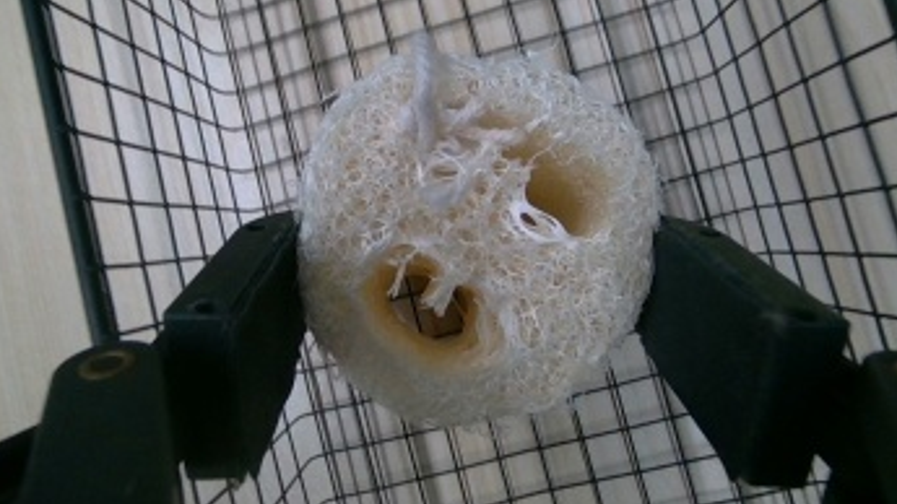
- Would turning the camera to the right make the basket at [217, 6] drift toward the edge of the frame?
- yes
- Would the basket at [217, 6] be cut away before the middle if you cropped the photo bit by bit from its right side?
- no
